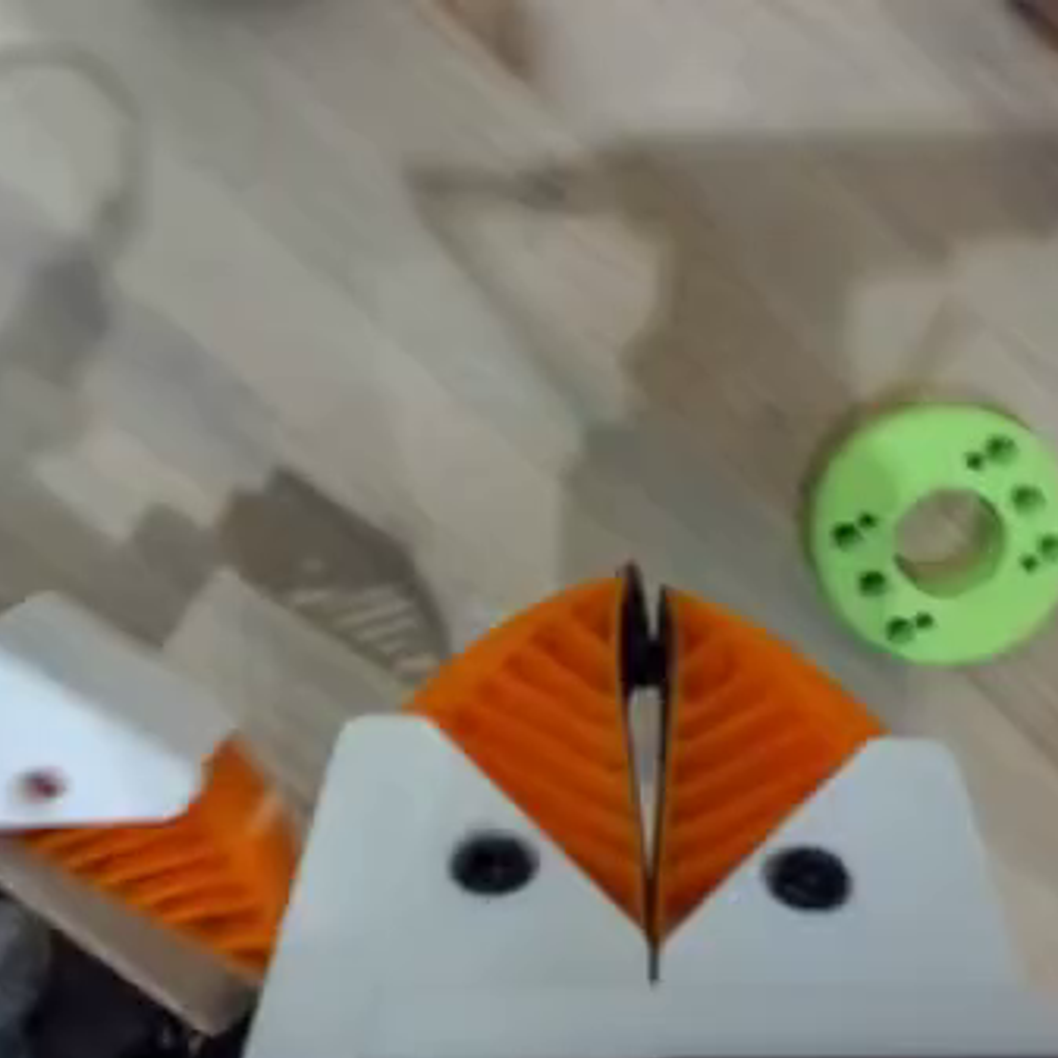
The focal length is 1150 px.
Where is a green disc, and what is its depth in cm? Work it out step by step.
Position in the image: (940, 610)
Endpoints: (943, 406), (943, 663)
Size in pixels = 663 - 406 = 257 px
True size ≈ 9.0 cm
Distance from the camera = focal length × true size / size in pixels = 1150 × 9.0 / 257 = 40.3 cm
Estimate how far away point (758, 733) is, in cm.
14.3
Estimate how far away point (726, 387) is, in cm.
39.4
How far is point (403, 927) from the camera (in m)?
0.111
